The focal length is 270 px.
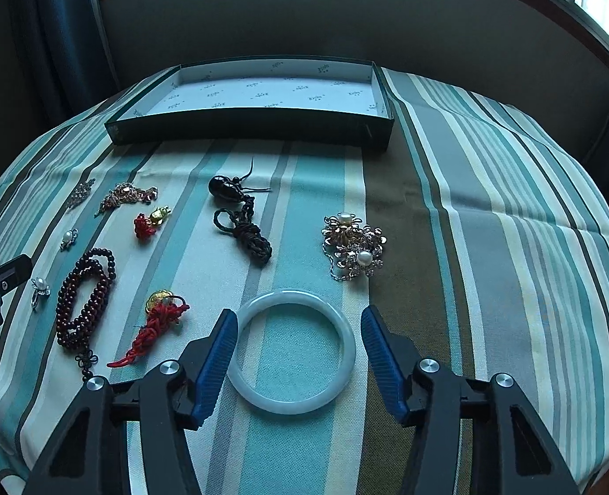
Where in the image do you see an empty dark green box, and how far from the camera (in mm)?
(252,128), 241 mm

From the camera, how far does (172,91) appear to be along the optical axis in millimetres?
353

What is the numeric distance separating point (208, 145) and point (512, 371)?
1.050 feet

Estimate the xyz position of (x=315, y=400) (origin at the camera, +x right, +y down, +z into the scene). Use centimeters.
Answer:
(0.6, 7.4, 11.5)

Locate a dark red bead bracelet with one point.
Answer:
(85, 300)

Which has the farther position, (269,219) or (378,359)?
(269,219)

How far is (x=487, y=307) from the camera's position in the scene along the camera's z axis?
5.76 inches

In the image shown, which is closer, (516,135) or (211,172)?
(211,172)

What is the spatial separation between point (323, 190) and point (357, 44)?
0.682m

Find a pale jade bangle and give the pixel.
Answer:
(297,406)

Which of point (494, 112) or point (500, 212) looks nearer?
point (500, 212)

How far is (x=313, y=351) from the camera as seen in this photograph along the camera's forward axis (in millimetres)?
136

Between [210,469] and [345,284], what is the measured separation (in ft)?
0.433

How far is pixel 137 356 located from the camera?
0.422ft

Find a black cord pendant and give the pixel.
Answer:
(244,225)

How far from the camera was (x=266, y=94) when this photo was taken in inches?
12.59

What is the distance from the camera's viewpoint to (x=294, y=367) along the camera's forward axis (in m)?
0.131

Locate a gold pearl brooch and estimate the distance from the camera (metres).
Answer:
[354, 243], 0.171 metres

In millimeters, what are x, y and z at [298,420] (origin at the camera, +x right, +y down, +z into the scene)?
(-2, 86, 114)

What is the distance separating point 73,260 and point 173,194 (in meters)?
0.110

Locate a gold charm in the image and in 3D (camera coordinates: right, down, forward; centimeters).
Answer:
(156, 326), at (-8.5, 4.6, 13.4)

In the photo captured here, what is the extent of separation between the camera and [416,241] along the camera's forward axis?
17.8cm

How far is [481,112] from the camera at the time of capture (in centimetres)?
37.8
